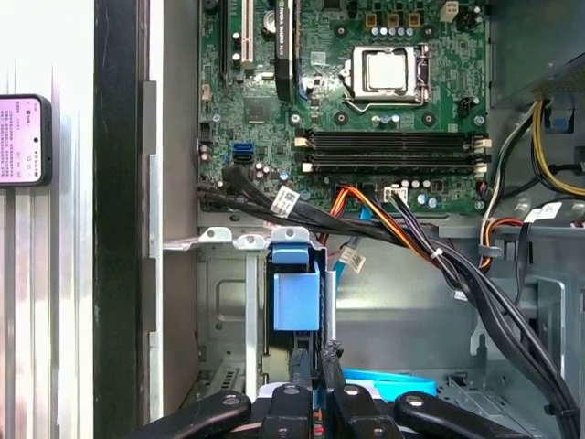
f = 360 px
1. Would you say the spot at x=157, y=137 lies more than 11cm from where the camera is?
yes
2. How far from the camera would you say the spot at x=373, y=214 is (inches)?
10.4in
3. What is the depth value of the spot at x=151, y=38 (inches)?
6.1in
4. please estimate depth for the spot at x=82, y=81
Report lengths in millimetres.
322mm
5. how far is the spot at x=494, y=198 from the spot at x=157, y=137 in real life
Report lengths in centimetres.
27.1cm
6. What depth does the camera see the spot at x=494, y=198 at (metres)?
0.301m
